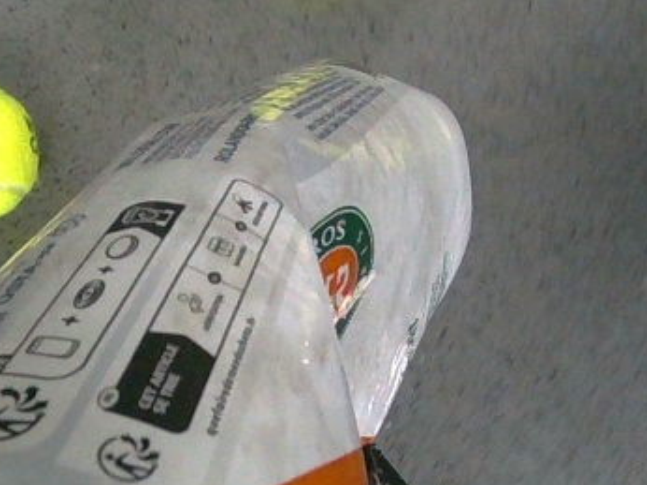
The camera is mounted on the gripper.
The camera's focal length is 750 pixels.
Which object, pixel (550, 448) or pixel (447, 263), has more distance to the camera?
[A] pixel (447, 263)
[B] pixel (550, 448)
B
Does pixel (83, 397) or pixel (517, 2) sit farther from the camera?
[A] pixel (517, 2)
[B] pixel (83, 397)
A
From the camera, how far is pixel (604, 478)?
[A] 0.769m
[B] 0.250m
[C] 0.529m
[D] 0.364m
D
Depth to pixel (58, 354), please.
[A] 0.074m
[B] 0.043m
A
